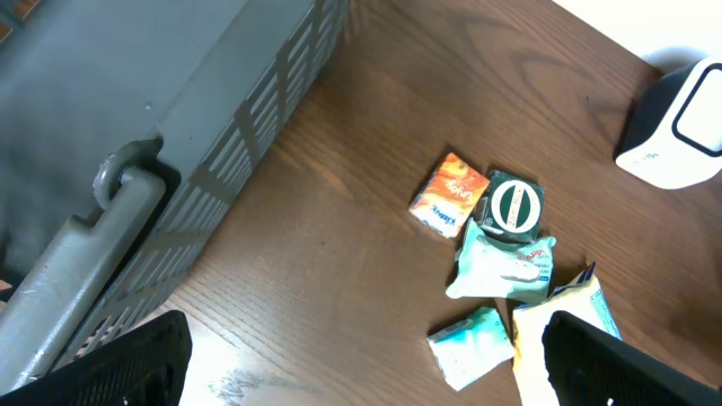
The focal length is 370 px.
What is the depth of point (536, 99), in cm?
43.6
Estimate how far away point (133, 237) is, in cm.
9.8
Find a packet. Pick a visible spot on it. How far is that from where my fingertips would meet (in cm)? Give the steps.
Where the fingertips would meet: at (360, 333), depth: about 9.5 cm
Packet: at (472, 347), depth: about 35.2 cm
Forward = object depth - fingertip depth = 35.2 - 9.5 = 25.7 cm
Right of the fingertips: about 10.5 cm
Down from the fingertips: about 10.5 cm
Straight-line distance = sqrt(forward^2 + right^2 + down^2) = sqrt(25.7^2 + 10.5^2 + 10.5^2) = 29.7 cm
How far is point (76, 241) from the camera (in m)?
0.09
